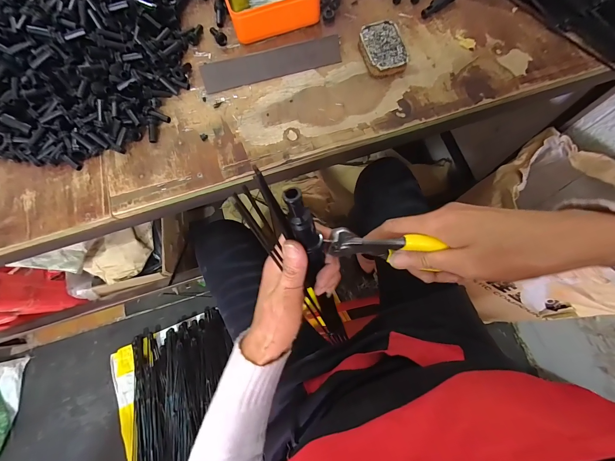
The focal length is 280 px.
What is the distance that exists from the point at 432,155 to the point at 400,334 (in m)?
0.92

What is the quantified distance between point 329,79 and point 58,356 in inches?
52.07

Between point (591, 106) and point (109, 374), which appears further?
point (109, 374)

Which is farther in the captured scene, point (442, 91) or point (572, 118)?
point (572, 118)

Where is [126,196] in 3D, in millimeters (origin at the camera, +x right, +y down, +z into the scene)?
(-257, -48, 399)

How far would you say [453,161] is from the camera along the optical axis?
1007 mm

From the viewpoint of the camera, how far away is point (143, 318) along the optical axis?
3.474 feet

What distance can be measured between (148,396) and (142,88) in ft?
3.29

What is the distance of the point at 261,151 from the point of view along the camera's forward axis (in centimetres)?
41.3

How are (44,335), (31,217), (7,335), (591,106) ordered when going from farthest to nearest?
1. (44,335)
2. (7,335)
3. (591,106)
4. (31,217)

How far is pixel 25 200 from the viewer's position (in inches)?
15.84

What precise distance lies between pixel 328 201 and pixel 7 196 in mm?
829

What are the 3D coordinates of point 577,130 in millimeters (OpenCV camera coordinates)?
(575, -214, 598)

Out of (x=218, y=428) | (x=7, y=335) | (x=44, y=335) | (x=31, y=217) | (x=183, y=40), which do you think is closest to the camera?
(x=218, y=428)

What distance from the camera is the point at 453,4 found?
0.46m

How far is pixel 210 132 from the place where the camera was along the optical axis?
16.65 inches

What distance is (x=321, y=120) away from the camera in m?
0.42

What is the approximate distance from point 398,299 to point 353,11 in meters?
0.49

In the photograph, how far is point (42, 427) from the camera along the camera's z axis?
96.6 centimetres

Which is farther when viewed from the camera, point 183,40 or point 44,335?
point 44,335

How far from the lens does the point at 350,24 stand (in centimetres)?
46.2

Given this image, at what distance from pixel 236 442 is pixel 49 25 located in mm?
588

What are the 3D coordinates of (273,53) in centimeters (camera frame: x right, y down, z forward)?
(-5.3, -27.9, 44.3)
